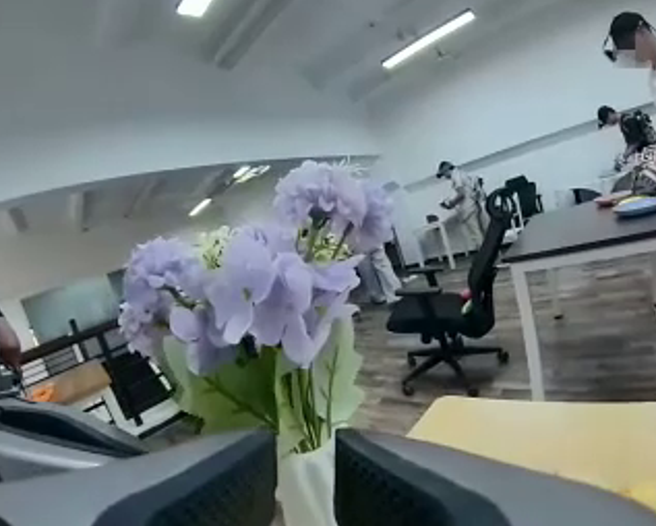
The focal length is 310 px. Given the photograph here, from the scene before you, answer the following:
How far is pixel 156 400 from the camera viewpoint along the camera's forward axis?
2602mm

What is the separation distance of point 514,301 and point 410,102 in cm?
405.9

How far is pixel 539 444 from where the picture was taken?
365 millimetres

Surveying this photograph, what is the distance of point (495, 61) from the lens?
4.274 metres

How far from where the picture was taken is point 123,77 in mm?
2618

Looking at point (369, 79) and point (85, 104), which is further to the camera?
point (369, 79)

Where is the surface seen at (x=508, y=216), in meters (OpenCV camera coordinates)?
(0.977, -0.254, 1.586)

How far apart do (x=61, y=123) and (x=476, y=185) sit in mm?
5517

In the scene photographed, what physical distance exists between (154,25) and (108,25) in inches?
19.12

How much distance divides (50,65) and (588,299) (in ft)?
17.565

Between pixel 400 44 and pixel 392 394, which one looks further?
pixel 400 44

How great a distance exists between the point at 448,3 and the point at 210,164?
391.0 centimetres

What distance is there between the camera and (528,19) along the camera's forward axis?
12.254ft

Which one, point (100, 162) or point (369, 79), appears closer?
point (100, 162)

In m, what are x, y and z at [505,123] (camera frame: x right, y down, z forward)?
(2.879, -2.240, 4.515)

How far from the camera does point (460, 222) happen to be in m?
5.210

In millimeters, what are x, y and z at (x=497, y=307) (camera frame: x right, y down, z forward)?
(1662, 424, 2875)

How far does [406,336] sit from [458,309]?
121.9 centimetres

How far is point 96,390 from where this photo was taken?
1.263m

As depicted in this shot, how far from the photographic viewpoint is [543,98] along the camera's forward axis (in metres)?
4.047

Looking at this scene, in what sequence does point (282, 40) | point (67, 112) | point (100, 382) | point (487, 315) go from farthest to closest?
point (282, 40) > point (67, 112) > point (487, 315) > point (100, 382)

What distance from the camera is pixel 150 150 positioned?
2.750 metres

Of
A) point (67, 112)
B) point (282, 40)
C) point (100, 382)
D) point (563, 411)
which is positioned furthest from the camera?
point (282, 40)
